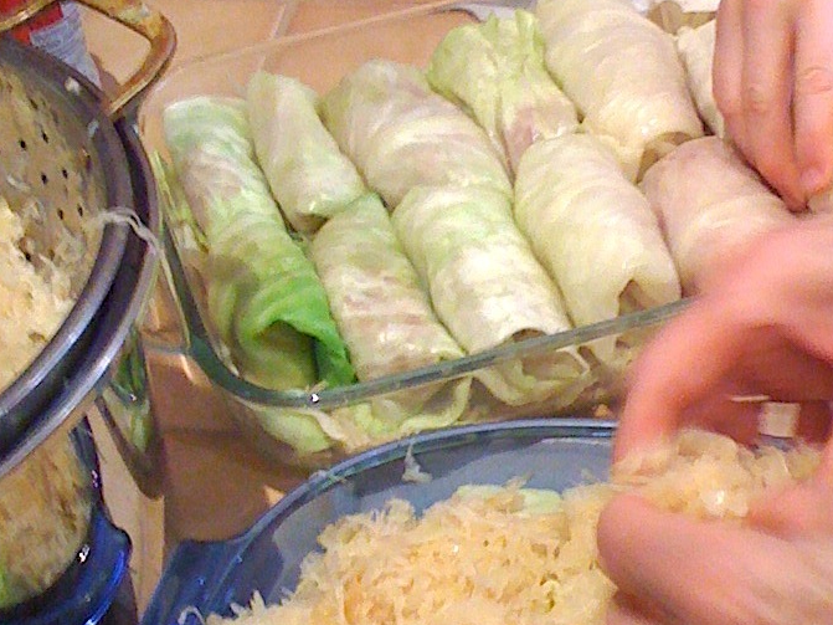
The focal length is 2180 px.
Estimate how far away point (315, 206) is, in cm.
98.7
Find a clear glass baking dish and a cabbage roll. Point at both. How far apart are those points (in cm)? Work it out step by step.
Clear glass baking dish: at (482, 372), depth ~ 87.2 cm
Cabbage roll: at (250, 252), depth ~ 95.5 cm
Gap across the image ~ 11.8 cm
Depth gap = 95.5 - 87.2 = 8.3 cm
Total distance = sqrt(gap across the image**2 + depth gap**2) = sqrt(11.8**2 + 8.3**2) = 14.4 cm
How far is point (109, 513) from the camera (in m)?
0.749
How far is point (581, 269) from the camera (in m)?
0.939
